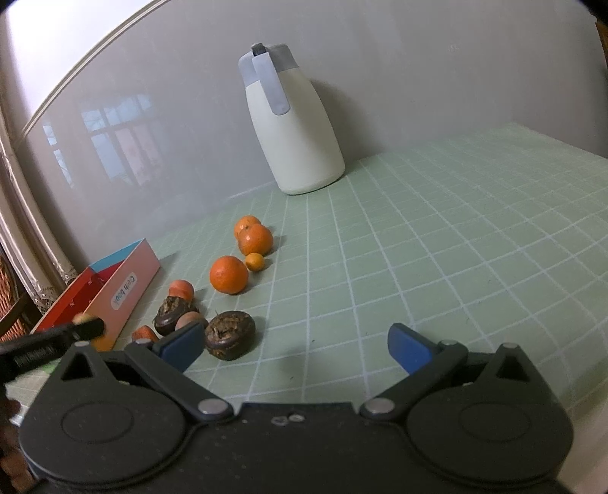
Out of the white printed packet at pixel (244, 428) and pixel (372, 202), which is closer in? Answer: No white printed packet in view, so I can't say.
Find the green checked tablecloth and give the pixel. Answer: (436, 244)
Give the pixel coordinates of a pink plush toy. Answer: I don't see the pink plush toy anywhere in the frame.
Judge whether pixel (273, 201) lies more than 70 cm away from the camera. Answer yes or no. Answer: No
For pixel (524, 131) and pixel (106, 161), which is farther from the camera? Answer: Pixel (106, 161)
